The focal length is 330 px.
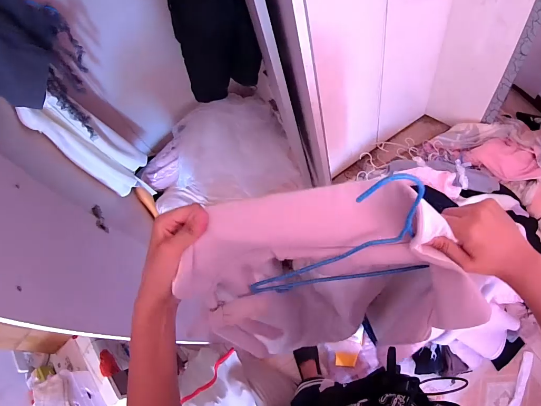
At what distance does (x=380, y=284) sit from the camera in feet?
1.714

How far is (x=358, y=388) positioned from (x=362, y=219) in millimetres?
313

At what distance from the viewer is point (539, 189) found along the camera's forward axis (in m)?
1.286

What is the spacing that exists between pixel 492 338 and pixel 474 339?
112 millimetres

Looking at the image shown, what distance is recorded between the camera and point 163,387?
34.7 centimetres

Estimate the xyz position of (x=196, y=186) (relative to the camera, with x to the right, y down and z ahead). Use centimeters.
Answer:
(-36.8, -8.5, 156.7)

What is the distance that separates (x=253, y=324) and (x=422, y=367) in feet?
4.153

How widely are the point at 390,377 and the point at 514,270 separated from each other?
0.908ft

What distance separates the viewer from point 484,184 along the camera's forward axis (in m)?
1.390

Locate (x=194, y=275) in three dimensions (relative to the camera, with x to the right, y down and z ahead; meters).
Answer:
(-0.087, 0.079, 0.355)

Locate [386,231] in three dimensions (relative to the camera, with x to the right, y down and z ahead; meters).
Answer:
(0.133, 0.033, 0.357)

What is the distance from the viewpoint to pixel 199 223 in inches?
13.45

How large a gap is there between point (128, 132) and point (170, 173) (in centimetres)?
29.5

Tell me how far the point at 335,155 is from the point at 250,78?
663 millimetres

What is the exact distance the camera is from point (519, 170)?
1364 mm

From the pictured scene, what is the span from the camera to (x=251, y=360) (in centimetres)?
136.7

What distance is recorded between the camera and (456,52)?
4.556 ft

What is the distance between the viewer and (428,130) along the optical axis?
1890mm
